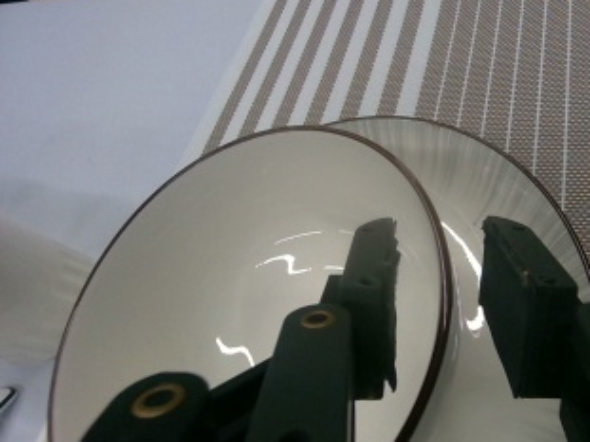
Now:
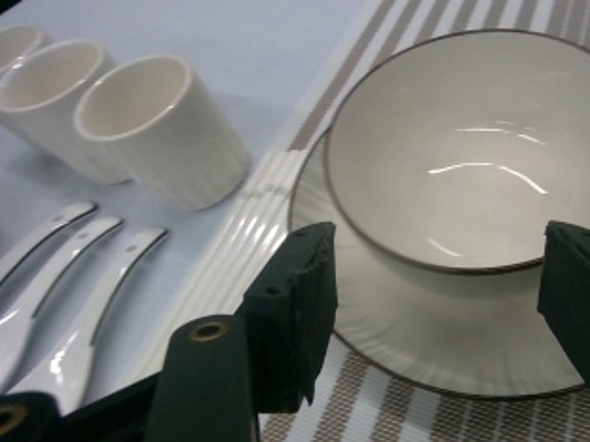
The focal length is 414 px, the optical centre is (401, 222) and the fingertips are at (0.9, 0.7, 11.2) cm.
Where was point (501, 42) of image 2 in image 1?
[316, 144]
